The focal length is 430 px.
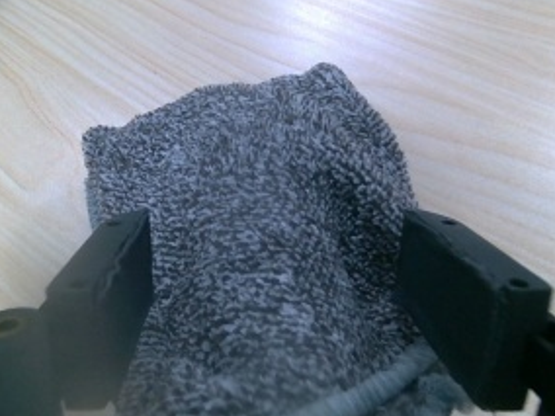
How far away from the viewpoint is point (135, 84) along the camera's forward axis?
20.1 centimetres

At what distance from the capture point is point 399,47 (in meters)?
0.21

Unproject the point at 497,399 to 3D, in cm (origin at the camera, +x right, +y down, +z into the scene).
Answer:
(3.6, 3.2, 7.4)

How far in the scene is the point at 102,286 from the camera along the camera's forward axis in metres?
0.07

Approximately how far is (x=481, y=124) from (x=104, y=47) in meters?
0.18

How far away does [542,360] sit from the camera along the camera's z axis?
0.07 meters

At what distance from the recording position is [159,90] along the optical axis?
198 millimetres

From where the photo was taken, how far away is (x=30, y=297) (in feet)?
0.47

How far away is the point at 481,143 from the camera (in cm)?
17.6

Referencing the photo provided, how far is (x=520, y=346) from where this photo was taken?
0.07 m

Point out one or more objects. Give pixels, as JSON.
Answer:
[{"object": "limp grey terry cloth", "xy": [264, 202]}]

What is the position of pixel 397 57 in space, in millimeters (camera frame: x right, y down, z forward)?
(56, -71, 205)

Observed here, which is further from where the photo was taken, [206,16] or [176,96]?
[206,16]

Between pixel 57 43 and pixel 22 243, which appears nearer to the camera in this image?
pixel 22 243

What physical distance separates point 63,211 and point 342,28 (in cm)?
16.0

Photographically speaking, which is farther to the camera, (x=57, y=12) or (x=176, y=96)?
(x=57, y=12)
